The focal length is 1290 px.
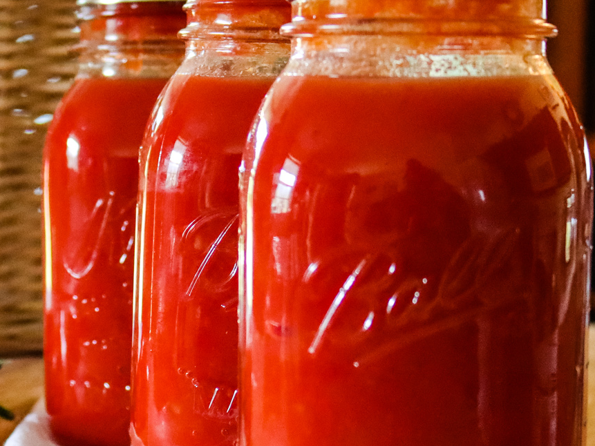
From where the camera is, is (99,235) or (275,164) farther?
(99,235)

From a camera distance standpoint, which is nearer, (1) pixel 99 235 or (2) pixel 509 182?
(2) pixel 509 182

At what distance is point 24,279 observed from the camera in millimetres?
1079

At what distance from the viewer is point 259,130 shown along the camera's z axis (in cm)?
53

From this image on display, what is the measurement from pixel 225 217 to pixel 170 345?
73 millimetres

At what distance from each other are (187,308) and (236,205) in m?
0.06

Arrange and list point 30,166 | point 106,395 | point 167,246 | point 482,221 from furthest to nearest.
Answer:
point 30,166
point 106,395
point 167,246
point 482,221

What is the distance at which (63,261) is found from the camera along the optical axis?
2.53 feet

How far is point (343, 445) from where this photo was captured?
0.51 m

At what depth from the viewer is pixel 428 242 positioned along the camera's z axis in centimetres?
50

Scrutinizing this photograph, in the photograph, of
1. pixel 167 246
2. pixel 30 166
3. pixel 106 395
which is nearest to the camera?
pixel 167 246

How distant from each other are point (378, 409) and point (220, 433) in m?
0.16

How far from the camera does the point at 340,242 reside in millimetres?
503

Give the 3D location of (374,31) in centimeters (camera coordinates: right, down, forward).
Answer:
(3, -7, 52)

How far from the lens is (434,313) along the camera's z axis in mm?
498

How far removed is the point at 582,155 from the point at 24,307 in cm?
66

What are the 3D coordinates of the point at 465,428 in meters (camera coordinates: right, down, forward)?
(0.06, 0.08, 0.50)

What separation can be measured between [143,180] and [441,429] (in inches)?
9.4

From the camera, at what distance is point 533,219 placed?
20.0 inches

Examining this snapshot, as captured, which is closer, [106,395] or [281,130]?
[281,130]

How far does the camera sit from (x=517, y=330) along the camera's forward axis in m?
0.51

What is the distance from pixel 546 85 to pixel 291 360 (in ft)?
0.49

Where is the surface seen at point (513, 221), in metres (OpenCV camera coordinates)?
(0.08, 0.00, 0.50)
